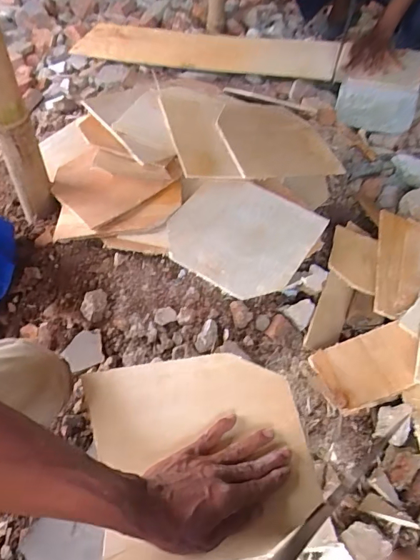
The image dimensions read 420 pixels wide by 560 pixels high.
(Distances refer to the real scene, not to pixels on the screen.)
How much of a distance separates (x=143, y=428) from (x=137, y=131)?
536 mm

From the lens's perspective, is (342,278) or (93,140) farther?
(93,140)

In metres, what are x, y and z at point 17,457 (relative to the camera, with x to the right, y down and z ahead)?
(-0.138, 0.127, 0.311)

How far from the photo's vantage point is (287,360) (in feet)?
2.18

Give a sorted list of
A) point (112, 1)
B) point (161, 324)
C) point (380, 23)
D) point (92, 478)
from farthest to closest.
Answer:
point (112, 1) > point (380, 23) > point (161, 324) > point (92, 478)

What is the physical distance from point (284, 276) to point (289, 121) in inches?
14.43

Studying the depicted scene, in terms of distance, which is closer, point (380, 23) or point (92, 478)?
point (92, 478)

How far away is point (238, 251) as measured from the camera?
2.258ft

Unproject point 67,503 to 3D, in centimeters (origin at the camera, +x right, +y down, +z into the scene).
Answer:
(-11.1, 17.5, 33.9)

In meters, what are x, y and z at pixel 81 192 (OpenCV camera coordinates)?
(-0.234, -0.160, 0.793)

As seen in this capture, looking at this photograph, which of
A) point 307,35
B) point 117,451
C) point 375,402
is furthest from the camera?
point 307,35

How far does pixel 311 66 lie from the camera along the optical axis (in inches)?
44.21

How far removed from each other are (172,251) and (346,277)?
290 mm

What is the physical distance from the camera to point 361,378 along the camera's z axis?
2.073ft

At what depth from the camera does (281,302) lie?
72.6cm

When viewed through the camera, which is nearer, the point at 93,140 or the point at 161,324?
the point at 161,324

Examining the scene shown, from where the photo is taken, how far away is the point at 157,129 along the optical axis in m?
0.79

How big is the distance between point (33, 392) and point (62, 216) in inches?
14.41

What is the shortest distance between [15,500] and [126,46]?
131.7 cm

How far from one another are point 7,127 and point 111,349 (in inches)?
14.58

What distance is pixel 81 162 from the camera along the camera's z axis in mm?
810

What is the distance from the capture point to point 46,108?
3.896ft

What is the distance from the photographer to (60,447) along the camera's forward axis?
0.35 metres
